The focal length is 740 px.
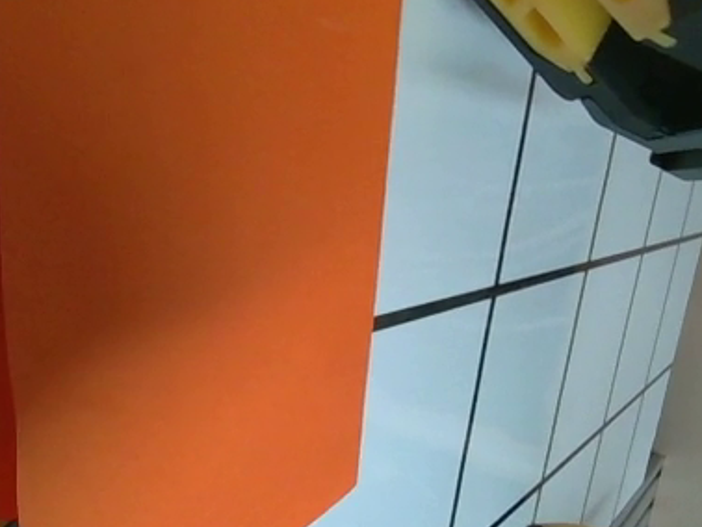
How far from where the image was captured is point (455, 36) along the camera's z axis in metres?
0.179

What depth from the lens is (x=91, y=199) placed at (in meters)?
0.099

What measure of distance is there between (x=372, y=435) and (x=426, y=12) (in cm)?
10.2

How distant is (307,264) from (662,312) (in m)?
0.406

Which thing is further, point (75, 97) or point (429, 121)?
point (429, 121)

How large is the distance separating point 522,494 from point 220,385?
0.221 metres

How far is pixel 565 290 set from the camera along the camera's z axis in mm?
301

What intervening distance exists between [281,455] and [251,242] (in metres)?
0.050

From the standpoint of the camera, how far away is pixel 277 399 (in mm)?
147

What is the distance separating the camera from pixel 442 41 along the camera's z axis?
174 millimetres

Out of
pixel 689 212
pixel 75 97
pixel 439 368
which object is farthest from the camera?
pixel 689 212

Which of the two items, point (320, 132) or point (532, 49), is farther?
point (532, 49)

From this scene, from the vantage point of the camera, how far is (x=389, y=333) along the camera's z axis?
0.183m

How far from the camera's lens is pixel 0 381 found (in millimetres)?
92

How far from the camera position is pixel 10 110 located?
0.283ft

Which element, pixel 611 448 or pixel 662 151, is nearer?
pixel 662 151

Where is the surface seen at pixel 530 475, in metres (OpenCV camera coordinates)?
(0.076, 0.091, 0.320)

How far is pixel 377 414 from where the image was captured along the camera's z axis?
187 millimetres

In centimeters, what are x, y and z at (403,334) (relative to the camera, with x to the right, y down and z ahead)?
(1.3, 1.8, 18.9)

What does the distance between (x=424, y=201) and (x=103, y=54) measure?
0.102 metres

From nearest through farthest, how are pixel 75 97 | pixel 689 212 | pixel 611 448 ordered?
pixel 75 97 < pixel 611 448 < pixel 689 212

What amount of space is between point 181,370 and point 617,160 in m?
0.253

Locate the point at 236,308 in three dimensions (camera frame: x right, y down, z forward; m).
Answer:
(-0.021, 0.008, 0.131)
